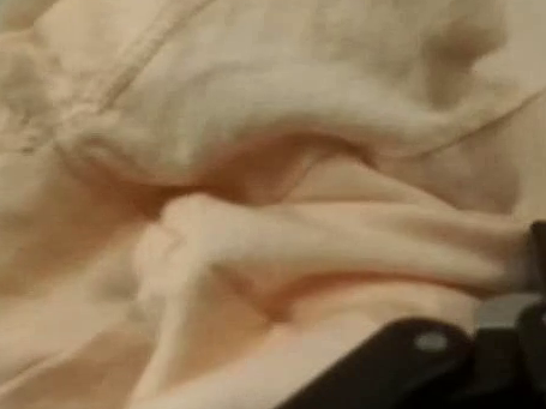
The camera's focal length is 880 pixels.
Question: What's the distance from my viewpoint to the surface at <89, 233>?
Answer: 17.2 centimeters

Question: Depth estimate for the surface at <281, 55>, please.
Answer: 16.5 centimeters

Question: How far does the camera sit from the surface at <301, 100>?
Answer: 16.2 centimeters

Question: What distance is the surface at <408, 30> from the camera at?
Answer: 16.6 centimeters

Question: What is the depth value of the surface at <472, 203>?
Answer: 16.2 centimeters

Question: What's the camera's distance to the surface at <1, 38>?
Answer: 17.4 centimeters

Question: Would you say the surface at <21, 191> lies more than 7.4 centimeters from where the camera is? True or false?
Answer: True

